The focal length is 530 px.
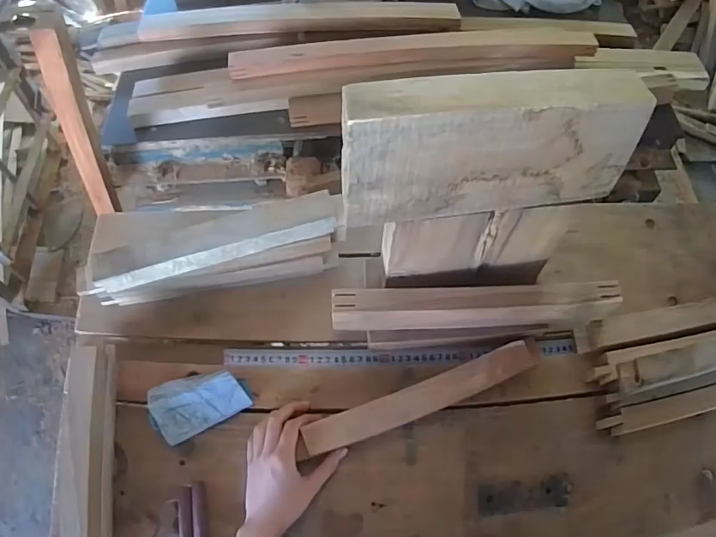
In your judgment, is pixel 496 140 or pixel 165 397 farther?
pixel 165 397

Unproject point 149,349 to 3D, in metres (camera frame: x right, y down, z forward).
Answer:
(-0.272, 0.112, 0.656)

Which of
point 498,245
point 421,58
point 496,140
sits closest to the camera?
point 496,140

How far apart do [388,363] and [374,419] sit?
0.083 m

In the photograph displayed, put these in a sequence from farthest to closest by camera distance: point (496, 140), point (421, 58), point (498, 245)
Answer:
1. point (421, 58)
2. point (498, 245)
3. point (496, 140)

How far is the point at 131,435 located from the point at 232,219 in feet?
0.984

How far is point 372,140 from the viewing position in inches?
14.73

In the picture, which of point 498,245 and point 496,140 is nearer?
point 496,140

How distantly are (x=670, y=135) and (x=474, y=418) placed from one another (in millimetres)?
726

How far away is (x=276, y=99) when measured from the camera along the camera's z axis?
33.81 inches

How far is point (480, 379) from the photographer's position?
0.586 metres

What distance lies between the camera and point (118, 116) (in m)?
0.901

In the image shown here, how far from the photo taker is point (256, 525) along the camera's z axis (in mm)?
504

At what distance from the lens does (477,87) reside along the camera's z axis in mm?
369

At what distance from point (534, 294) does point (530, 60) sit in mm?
488

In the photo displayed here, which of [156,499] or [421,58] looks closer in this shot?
[156,499]

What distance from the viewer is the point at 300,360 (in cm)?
64.6

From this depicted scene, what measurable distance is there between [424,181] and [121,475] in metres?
0.485

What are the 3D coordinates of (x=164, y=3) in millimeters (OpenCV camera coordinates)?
(-426, -596, 1020)

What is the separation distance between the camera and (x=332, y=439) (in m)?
0.566

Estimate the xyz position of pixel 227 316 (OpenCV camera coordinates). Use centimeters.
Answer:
(-16.7, 6.4, 66.4)

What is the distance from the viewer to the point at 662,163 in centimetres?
92.4

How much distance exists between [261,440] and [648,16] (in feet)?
8.458
